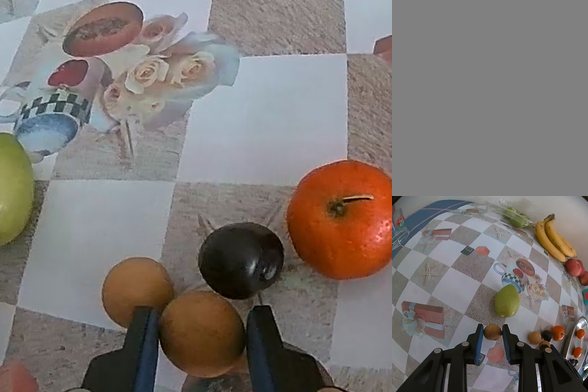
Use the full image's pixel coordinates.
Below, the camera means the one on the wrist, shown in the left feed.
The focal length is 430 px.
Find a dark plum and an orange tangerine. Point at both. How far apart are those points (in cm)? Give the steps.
Dark plum: pixel (242, 258), depth ≈ 12.6 cm
Orange tangerine: pixel (346, 229), depth ≈ 11.5 cm
Difference across the image ≈ 3.0 cm
Depth difference = 12.6 - 11.5 = 1.1 cm
Distance = sqrt(difference across the image^2 + depth difference^2) = sqrt(3.0^2 + 1.1^2) = 3.2 cm
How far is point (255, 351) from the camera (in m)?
0.104
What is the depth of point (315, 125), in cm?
15.9
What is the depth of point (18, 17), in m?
0.262
